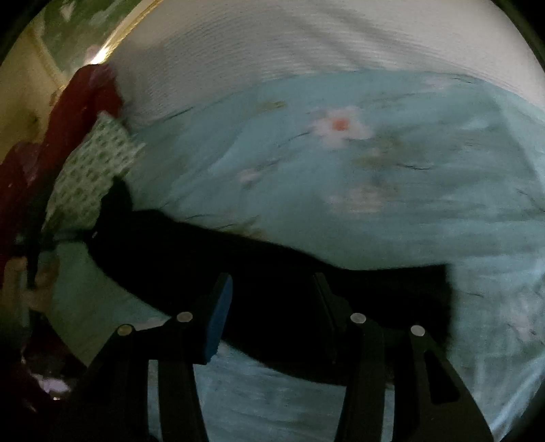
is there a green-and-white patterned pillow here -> Yes.
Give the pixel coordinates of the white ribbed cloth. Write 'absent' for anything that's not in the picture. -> 272,44
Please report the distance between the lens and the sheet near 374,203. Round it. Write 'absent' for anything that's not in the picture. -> The depth is 0.22 meters.
